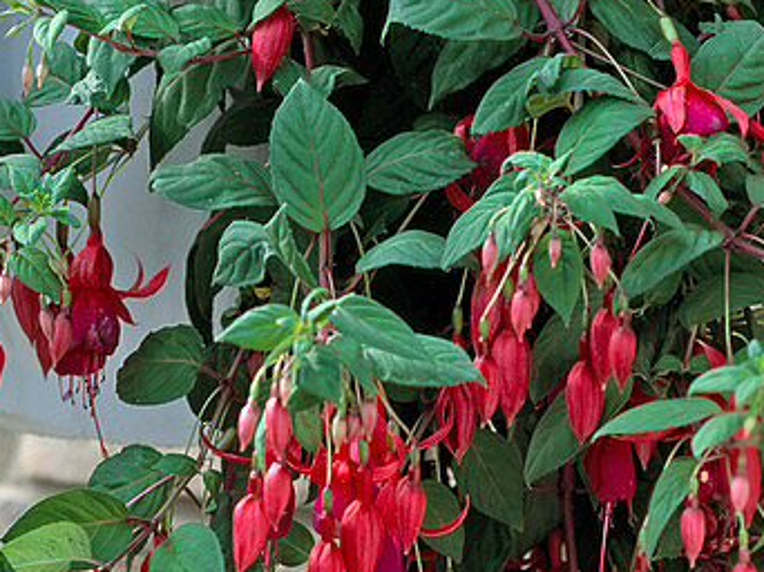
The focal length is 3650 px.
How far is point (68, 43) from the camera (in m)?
1.19
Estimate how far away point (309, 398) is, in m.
1.05
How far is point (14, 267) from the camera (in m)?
1.13
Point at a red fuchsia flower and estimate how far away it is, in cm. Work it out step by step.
Location: (92, 313)
Edge pixels: (70, 378), (99, 235)
Apparent span = √((99 − 70)² + (378 − 235)²) = 146 px
True span ≈ 4.7 cm
Depth = focal length × true span ÷ apparent span = 3650 × 4.7 ÷ 146 = 117.5 cm
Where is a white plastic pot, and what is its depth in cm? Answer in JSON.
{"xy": [123, 195], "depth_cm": 125.5}
